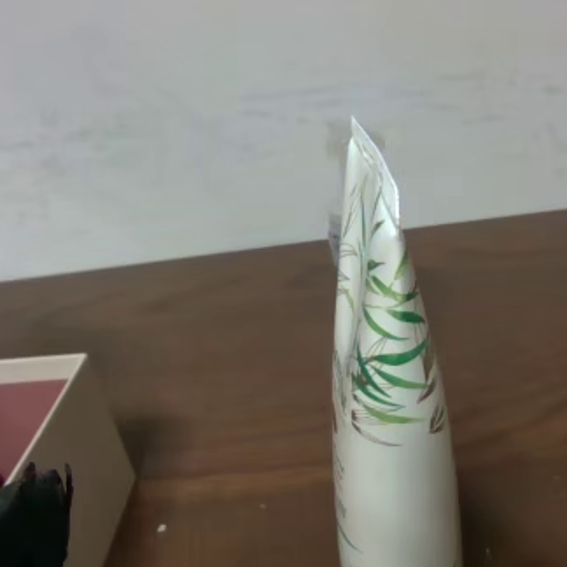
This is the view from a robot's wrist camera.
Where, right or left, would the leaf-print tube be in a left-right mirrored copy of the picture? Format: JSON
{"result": "left"}
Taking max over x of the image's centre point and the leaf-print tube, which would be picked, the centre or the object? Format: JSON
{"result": "the object"}
